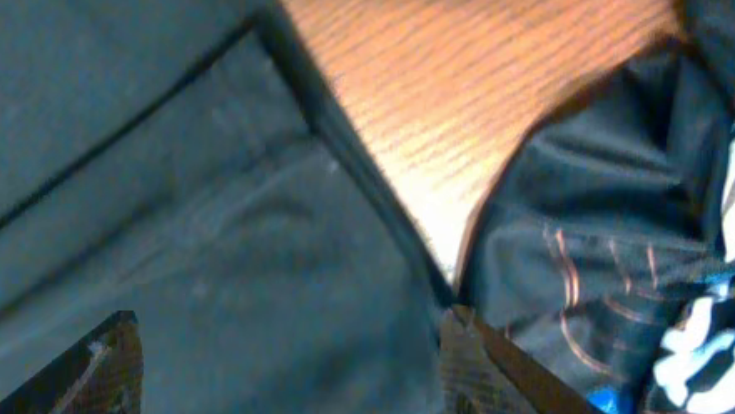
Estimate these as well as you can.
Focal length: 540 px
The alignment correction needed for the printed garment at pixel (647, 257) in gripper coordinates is 12.1 cm to the right and 3.6 cm down.
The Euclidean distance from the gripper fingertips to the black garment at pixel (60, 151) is 15.3 cm.
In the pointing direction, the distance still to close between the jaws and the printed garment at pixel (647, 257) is 8.0 cm.
